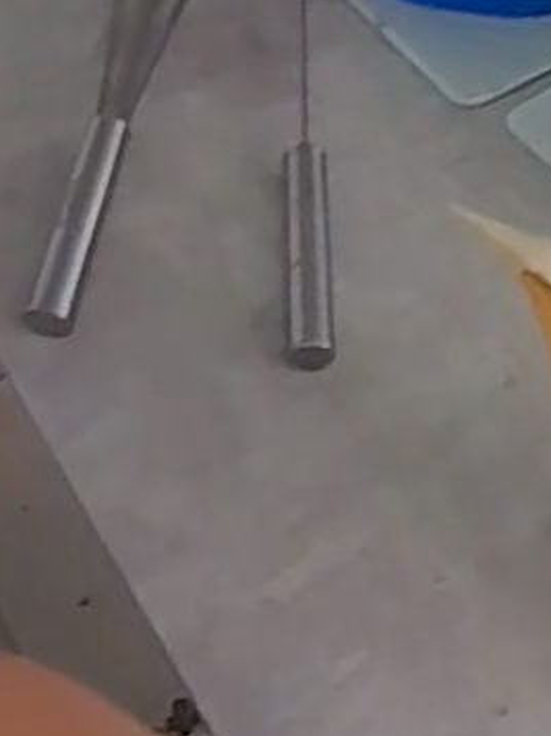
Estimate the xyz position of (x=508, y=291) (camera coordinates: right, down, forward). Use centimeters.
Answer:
(12.2, -4.0, 60.2)

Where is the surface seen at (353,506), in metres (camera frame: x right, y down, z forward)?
(0.037, 0.065, 0.553)

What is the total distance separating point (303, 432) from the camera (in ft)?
1.88

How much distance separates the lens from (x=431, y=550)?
21.18 inches

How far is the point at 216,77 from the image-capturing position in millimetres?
704

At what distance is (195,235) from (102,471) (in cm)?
14.2

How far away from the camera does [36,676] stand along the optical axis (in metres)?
0.42

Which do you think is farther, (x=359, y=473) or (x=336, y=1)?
(x=336, y=1)

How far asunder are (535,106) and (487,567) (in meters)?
0.29

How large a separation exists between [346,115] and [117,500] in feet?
0.88

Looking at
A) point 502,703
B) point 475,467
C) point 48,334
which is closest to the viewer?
point 502,703

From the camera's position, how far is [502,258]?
2.005 feet

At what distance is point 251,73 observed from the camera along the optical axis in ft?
2.31

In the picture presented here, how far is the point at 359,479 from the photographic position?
0.56m

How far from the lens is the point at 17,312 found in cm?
60.4

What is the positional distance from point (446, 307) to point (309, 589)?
167 mm

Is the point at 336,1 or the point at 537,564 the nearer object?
the point at 537,564

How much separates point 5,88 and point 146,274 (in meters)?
0.18

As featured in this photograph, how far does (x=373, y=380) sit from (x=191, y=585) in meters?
0.14

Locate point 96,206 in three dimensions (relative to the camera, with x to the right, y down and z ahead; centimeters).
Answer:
(-9.5, -8.7, 62.6)

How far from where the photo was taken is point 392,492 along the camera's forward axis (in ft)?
1.82

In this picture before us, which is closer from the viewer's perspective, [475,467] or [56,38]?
[475,467]

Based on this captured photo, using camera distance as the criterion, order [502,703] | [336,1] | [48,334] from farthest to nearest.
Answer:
[336,1]
[48,334]
[502,703]
